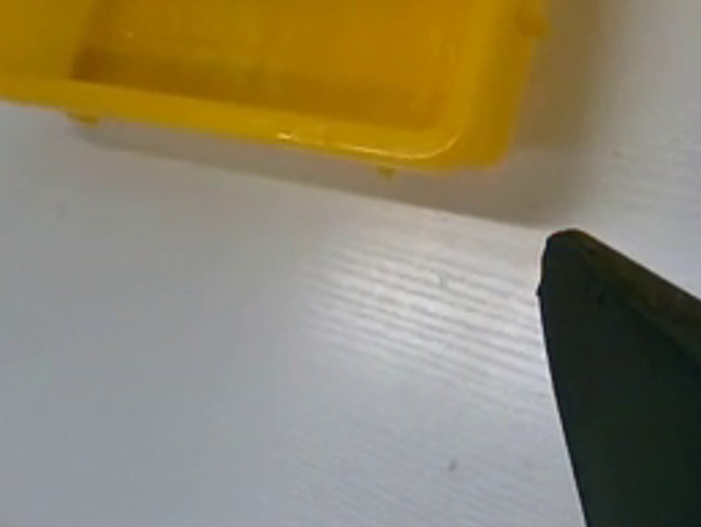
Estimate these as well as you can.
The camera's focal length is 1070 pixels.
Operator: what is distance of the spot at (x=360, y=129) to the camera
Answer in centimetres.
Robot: 33.8cm.
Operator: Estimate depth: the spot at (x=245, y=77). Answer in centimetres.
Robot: 43.6cm.
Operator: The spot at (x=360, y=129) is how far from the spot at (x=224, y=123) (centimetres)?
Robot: 5.2cm.
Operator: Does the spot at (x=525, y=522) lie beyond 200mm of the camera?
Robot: Yes.
